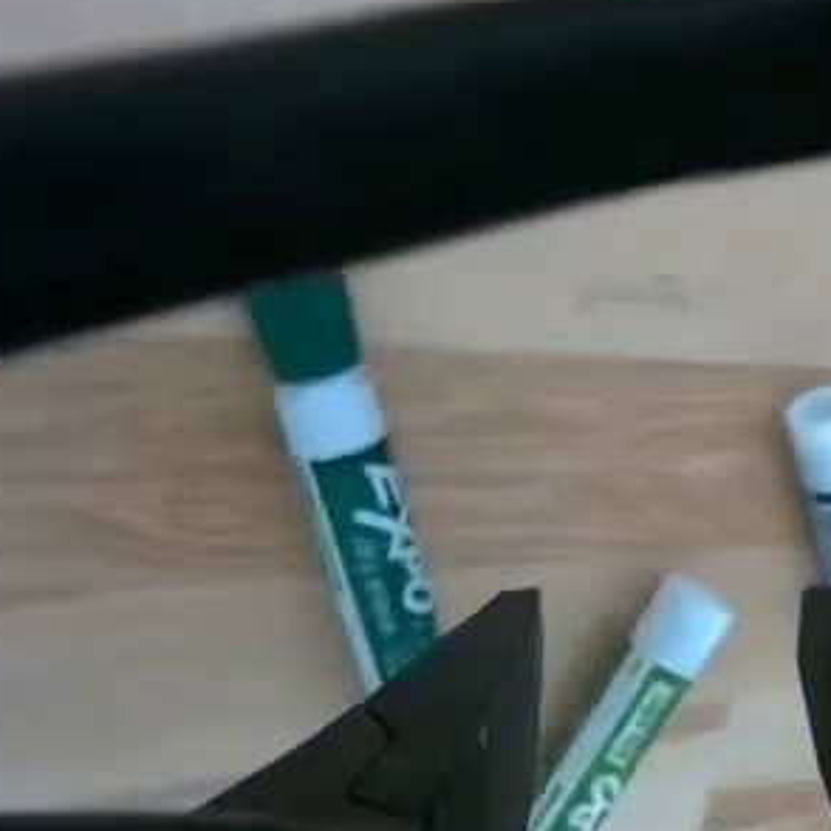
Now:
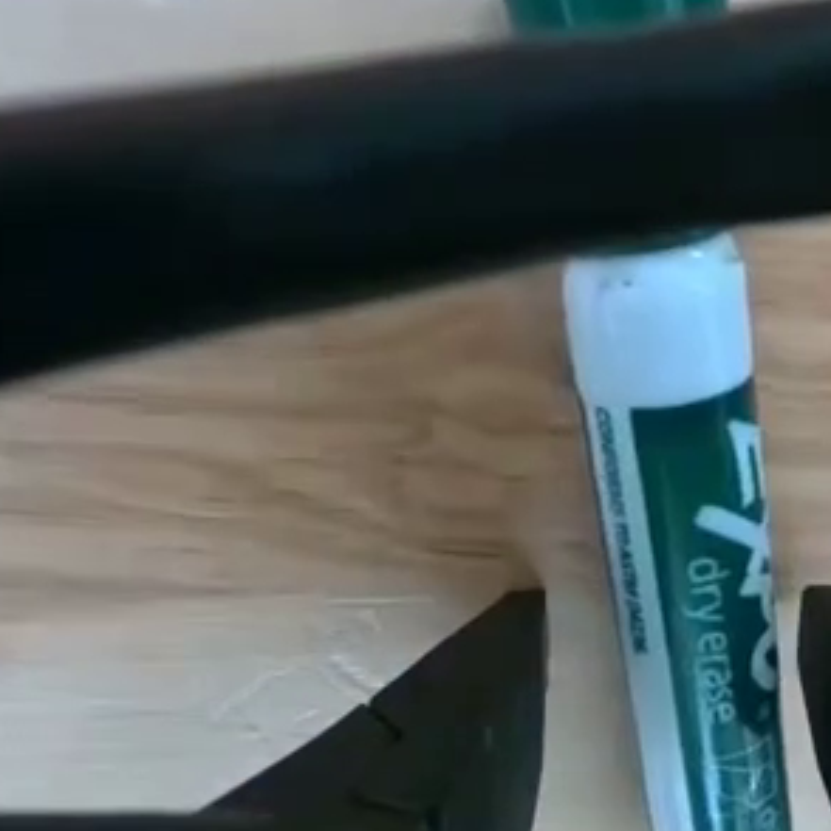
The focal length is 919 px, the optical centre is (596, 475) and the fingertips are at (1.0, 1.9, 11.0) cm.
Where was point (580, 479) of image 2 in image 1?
[296, 504]
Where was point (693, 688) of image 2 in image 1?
[374, 609]
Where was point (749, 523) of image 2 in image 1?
[389, 518]
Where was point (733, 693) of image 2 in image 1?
[394, 615]
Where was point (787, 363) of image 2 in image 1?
[410, 430]
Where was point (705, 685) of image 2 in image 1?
[374, 610]
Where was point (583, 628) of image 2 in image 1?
[307, 591]
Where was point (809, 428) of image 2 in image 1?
[433, 462]
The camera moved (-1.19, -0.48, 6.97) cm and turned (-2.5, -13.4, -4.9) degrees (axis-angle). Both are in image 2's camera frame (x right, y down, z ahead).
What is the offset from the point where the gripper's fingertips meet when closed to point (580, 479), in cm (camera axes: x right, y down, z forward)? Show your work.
In image 1: (296, 504)
Lens distortion: small
Corrected for the turn = (296, 504) rotated by (2.5, 13.4, 4.9) degrees = (521, 448)
Parallax in x = 521 - 580 = -59 px
Pixels from centre = 521 - 596 = -75 px
Depth = (focal length * move right - pixels from centre * move ahead) / parallax = (919 * (-1.19) - (-75) * 6.97) / (-59) = (-1093.61 - (-522.75)) / (-59) = -570.86 / (-59) = 9.7 cm
Right of the camera = (x - centre x) * depth / focal length = (580 - 596) * 9.7 / 919 = -0.2 cm
Down from the camera = (y - centre y) * depth / focal length = (479 - 475) * 9.7 / 919 = 0.0 cm
From the fingertips = (right, down, depth) - fingertips = (-0.2, 0.0, 9.7) - (1.0, 1.9, 11.0) = (-1.2, -1.9, -1.3) cm
Is that point where the fingertips would close? no
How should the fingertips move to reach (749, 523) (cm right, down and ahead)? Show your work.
In image 1: (389, 518)
Lens distortion: small
Corrected for the turn = (389, 518) rotated by (2.5, 13.4, 4.9) degrees = (606, 469)
Parallax in x = 606 - 749 = -143 px
Pixels from centre = 606 - 596 = 10 px
Depth = (focal length * move right - pixels from centre * move ahead) / parallax = (919 * (-1.19) - 10 * 6.97) / (-143) = (-1093.61 - 69.7) / (-143) = -1163.31 / (-143) = 8.1 cm
Right of the camera = (x - centre x) * depth / focal length = (749 - 596) * 8.1 / 919 = 1.3 cm
Down from the camera = (y - centre y) * depth / focal length = (523 - 475) * 8.1 / 919 = 0.4 cm
From the fingertips = (right, down, depth) - fingertips = (1.3, 0.4, 8.1) - (1.0, 1.9, 11.0) = (0.3, -1.5, -2.9) cm
Is that point where the fingertips would close? no
